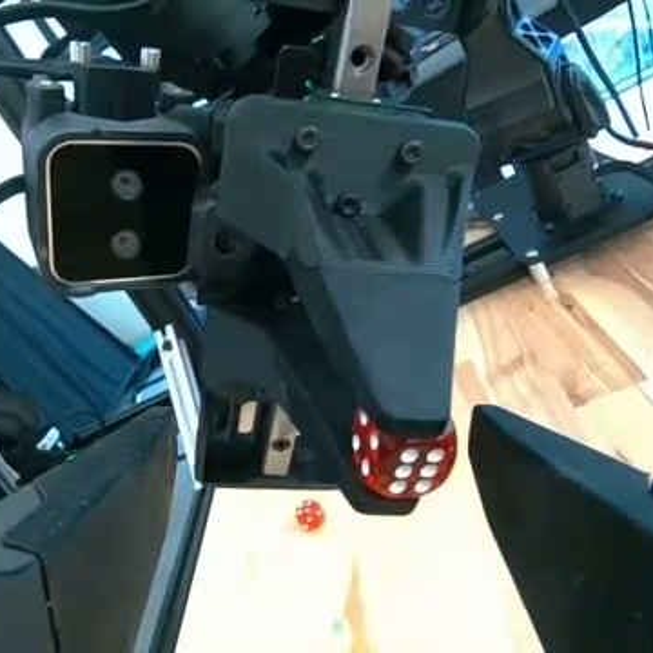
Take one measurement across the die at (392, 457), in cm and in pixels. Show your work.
Physical size ≈ 1.7 cm
Edges: (352, 453), (454, 463)
Apparent size = √((454 - 352)² + (463 - 453)²) = 102 px
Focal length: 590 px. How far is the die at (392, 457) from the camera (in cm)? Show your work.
Depth = focal length × physical size / apparent size = 590 × 1.7 / 102 = 9.8 cm
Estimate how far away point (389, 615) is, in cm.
29.7
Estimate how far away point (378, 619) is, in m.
0.299
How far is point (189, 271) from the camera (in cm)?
18.1
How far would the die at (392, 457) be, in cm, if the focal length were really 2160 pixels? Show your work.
Depth = focal length × physical size / apparent size = 2160 × 1.7 / 102 = 36.0 cm
